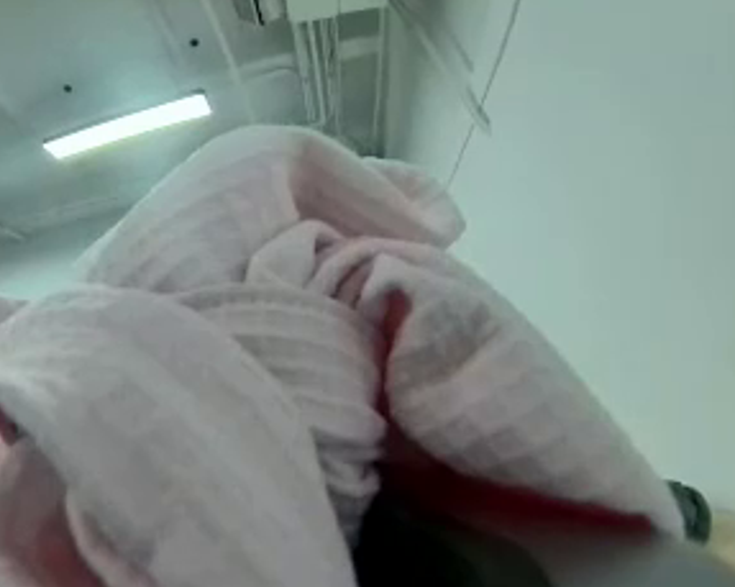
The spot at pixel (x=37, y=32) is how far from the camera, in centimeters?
I'd estimate 159.3 cm.
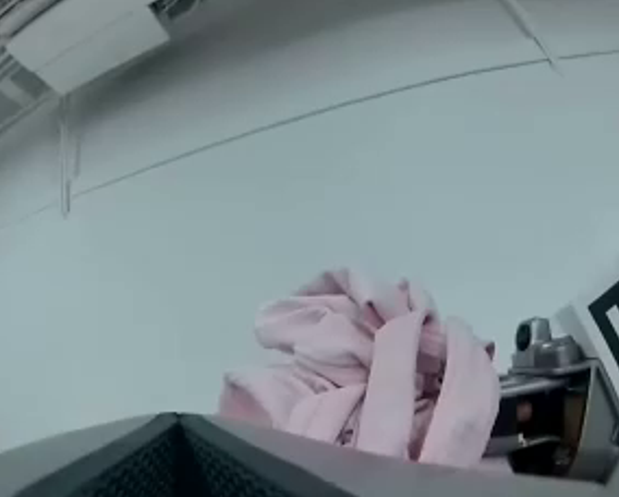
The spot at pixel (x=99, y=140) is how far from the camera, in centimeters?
I'd estimate 175.5 cm.
